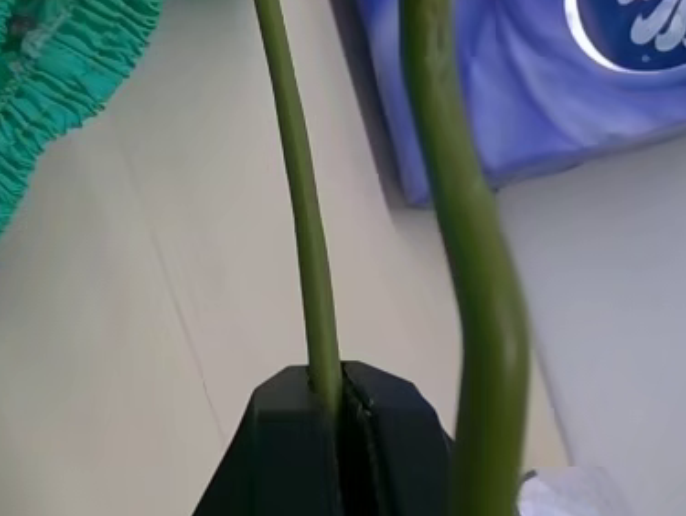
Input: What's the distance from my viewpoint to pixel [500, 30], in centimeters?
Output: 46.8
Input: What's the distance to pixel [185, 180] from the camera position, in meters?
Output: 0.323
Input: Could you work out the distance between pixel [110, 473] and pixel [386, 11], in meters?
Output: 0.338
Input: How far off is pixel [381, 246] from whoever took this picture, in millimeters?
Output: 475
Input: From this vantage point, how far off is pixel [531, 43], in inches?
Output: 18.4
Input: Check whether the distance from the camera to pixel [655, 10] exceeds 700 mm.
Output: no
